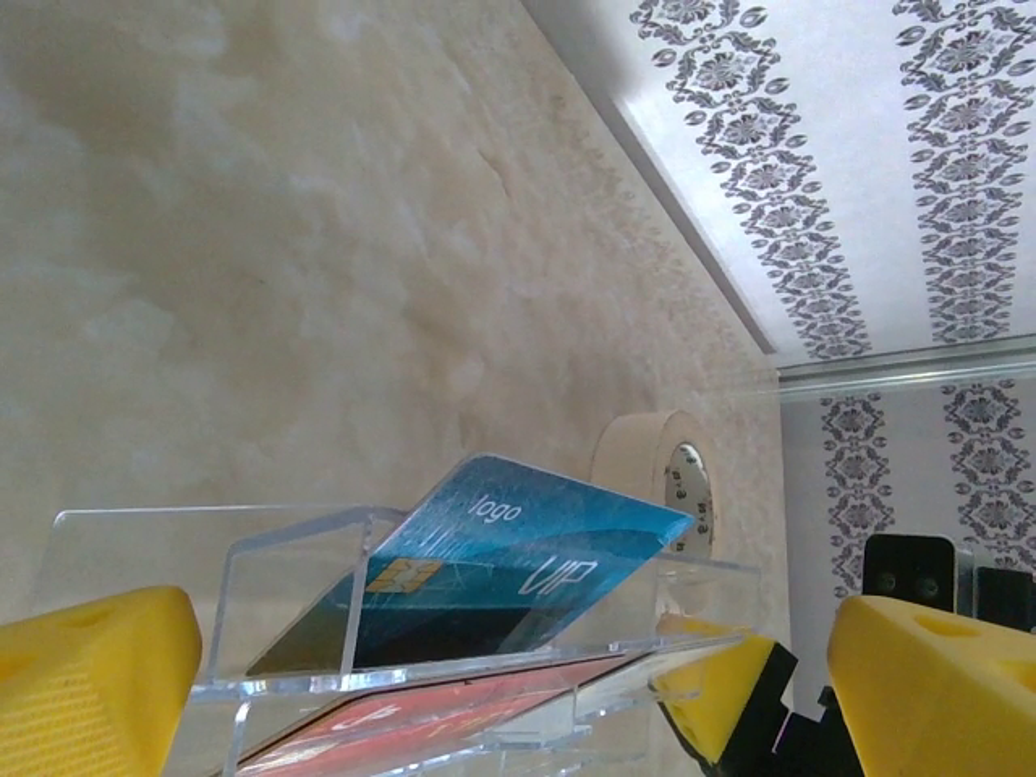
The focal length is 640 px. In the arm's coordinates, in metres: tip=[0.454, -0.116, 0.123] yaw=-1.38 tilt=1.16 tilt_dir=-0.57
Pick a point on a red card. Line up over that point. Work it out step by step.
Red card: at (424, 726)
Spot straight below the gripper: (408, 619)
Gap right in the image ≈ 0.021 m
Gap up in the image ≈ -0.021 m
Image right, in the arm's axes = (cos(yaw), sin(yaw)) = (cos(-1.38), sin(-1.38)) = (0.190, -0.982)
Image up, in the arm's axes = (-sin(yaw), cos(yaw)) = (0.982, 0.190)
Move = gap right × image right + gap up × image up = 0.021 × (0.190, -0.982) + (-0.021) × (0.982, 0.190) = (-0.017, -0.025) m
Goal = tip + move = (0.454, -0.116) + (-0.017, -0.025) = (0.437, -0.141) m
Distance to move = √((-0.017)² + (-0.025)²) = 0.030 m
Already lined up (within 0.02 m)? 0.030 ≥ 0.02, so no
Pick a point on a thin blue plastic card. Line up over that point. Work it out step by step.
Thin blue plastic card: at (502, 559)
Spot straight below the gripper: (408, 619)
Gap right in the image ≈ 0.011 m
Gap up in the image ≈ 0.010 m
Image right, in the arm's axes = (cos(yaw), sin(yaw)) = (cos(-1.38), sin(-1.38)) = (0.190, -0.982)
Image up, in the arm's axes = (-sin(yaw), cos(yaw)) = (0.982, 0.190)
Move = gap right × image right + gap up × image up = 0.011 × (0.190, -0.982) + 0.010 × (0.982, 0.190) = (0.012, -0.009) m
Goal = tip + move = (0.454, -0.116) + (0.012, -0.009) = (0.466, -0.125) m
Distance to move = √(0.012² + (-0.009)²) = 0.015 m
Already lined up (within 0.02 m)? 0.015 < 0.02, so yes
